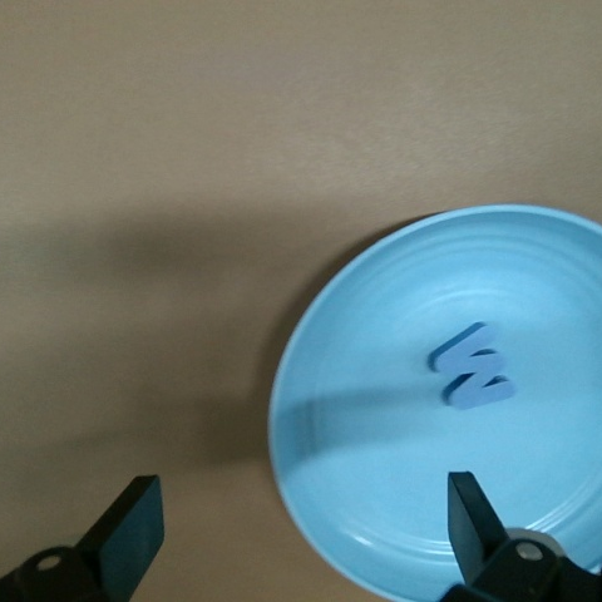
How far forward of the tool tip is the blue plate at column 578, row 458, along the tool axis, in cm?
7.7 cm.
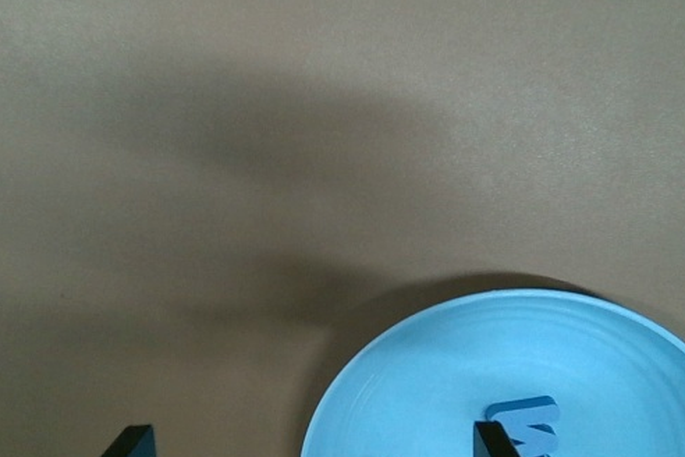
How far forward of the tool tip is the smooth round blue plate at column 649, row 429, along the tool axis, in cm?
7.4 cm.
